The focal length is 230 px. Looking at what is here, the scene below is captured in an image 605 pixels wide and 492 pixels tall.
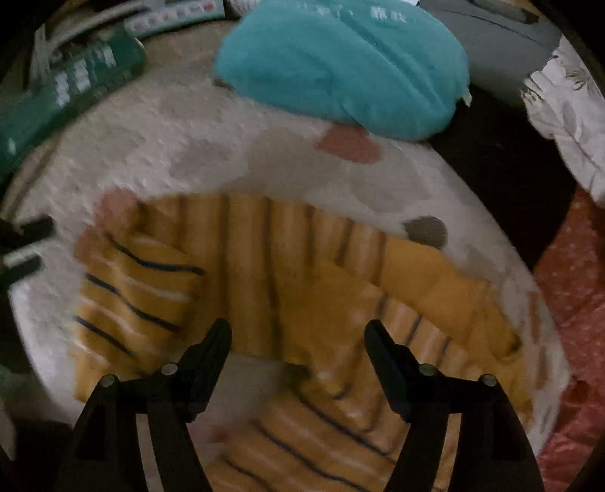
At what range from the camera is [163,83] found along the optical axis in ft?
0.84

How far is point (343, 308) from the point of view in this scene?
0.19 metres

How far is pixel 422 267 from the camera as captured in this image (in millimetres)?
223

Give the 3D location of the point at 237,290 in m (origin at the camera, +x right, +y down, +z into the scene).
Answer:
(-0.049, 0.025, 0.183)

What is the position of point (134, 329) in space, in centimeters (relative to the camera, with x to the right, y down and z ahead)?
(-12.2, 5.2, 13.6)

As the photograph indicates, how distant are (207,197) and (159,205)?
1.91 inches

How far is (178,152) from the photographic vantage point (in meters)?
0.23

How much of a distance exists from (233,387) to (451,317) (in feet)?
0.74

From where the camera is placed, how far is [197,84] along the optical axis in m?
0.27

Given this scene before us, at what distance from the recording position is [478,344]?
0.659 ft

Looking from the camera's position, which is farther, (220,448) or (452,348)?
(452,348)

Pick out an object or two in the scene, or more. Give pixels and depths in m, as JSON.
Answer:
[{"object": "sleeve", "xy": [139, 287], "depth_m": 0.143}, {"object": "teal folded garment", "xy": [340, 64], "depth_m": 0.208}]

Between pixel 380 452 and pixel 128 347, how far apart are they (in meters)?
0.23

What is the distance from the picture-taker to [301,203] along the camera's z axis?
22.4 centimetres

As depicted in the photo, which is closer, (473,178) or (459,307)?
(459,307)

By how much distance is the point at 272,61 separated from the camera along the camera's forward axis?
0.21 meters

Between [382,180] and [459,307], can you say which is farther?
[382,180]

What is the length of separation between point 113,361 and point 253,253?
15.2 cm
